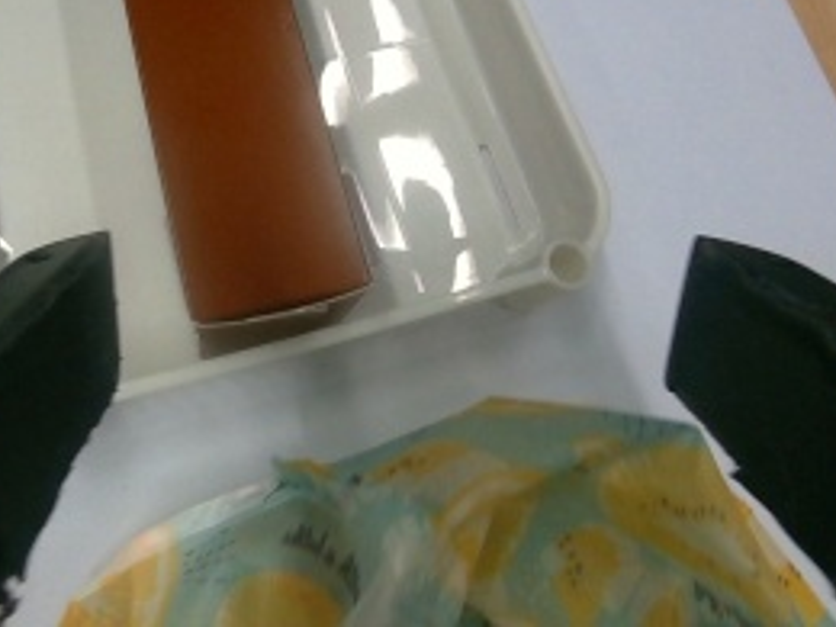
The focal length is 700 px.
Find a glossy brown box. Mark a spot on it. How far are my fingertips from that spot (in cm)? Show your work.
Where the fingertips would meet: pixel (378, 281), depth ≈ 11.2 cm
Glossy brown box: pixel (265, 233), depth ≈ 18.2 cm
Forward = object depth - fingertip depth = 18.2 - 11.2 = 7.0 cm
Right of the fingertips ≈ -2.4 cm
Down from the fingertips ≈ -0.8 cm
Total distance = √(forward² + right² + down²) = √(7.0² + (-2.4)² + (-0.8)²) = 7.4 cm
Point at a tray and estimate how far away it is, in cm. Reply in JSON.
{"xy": [474, 181], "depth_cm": 25.7}
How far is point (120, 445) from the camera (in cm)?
21.5
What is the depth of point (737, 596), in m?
0.170
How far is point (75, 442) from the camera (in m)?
0.083
